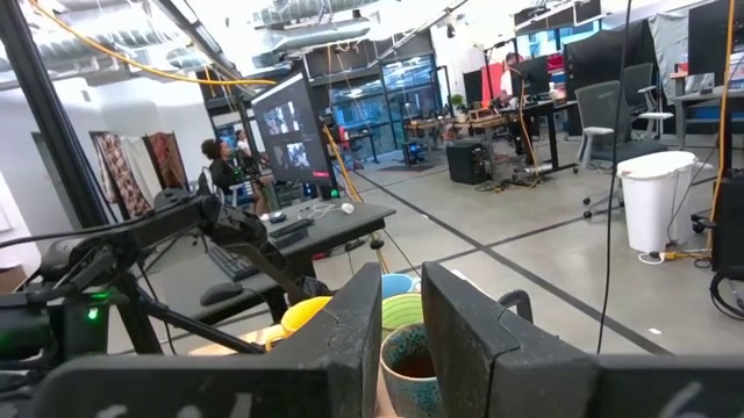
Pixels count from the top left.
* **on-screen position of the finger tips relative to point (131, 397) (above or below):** above
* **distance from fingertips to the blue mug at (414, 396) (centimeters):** 28
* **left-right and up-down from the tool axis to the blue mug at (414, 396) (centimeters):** right by 3 / down by 22
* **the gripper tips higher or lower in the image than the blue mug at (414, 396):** higher
